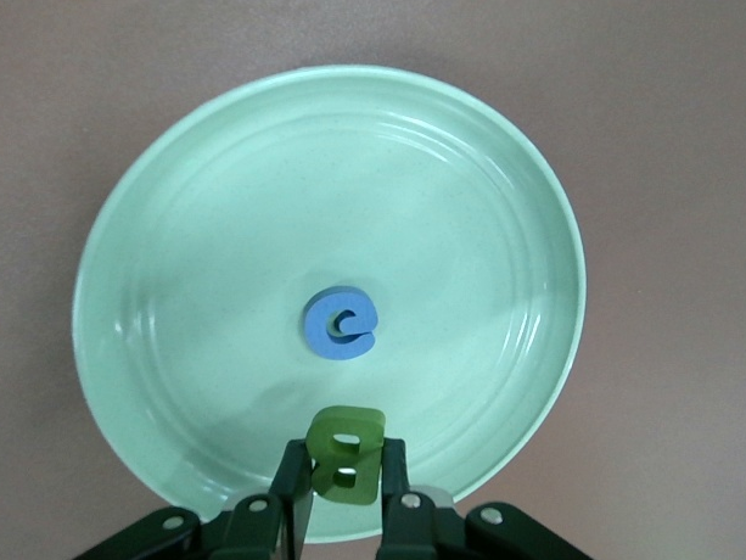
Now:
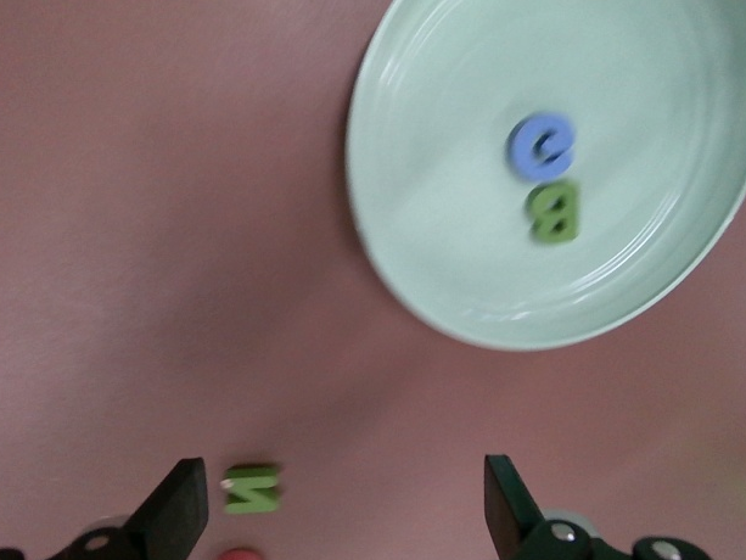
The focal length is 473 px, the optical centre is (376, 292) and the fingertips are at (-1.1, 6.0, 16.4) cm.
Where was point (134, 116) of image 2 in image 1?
out of view
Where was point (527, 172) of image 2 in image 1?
[324, 346]
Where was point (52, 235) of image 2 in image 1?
out of view
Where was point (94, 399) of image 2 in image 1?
out of view
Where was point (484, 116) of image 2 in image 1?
[276, 281]
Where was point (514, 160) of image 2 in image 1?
[306, 333]
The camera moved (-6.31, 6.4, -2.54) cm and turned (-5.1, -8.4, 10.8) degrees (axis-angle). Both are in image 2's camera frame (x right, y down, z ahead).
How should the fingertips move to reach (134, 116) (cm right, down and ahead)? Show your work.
Same point in image 1: out of view, so can't triangulate
Depth by eye ≈ 20.2 cm
Right of the camera ≈ -10.5 cm
Down from the camera ≈ -7.6 cm
From the fingertips = (right, down, depth) − fingertips = (-10.5, -7.6, 20.2) − (-1.1, 6.0, 16.4) = (-9.4, -13.6, 3.8) cm
Between the fingers? no
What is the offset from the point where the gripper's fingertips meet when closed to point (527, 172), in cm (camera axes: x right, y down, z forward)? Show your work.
Same point in image 1: (324, 346)
Lens distortion: small
Without the rotation = (324, 346) rotated by (5.1, 8.4, -10.8) degrees = (400, 306)
Parallax in y = 306 − 172 = 134 px
Pixels from centre = 306 − 292 = 14 px
Depth = (focal length × move down − pixels from centre × move ahead) / parallax = (473 × 6.4 − 14 × (-2.54)) / 134 = (3027.2 − (-35.56)) / 134 = 3062.76 / 134 = 22.9 cm
Right of the camera = (x − centre x) × depth / focal length = (527 − 376) × 22.9 / 473 = 7.3 cm
Down from the camera = (y − centre y) × depth / focal length = (172 − 292) × 22.9 / 473 = -5.8 cm
From the fingertips = (right, down, depth) − fingertips = (7.3, -5.8, 22.9) − (-1.1, 6.0, 16.4) = (8.4, -11.8, 6.5) cm
Between the fingers? no
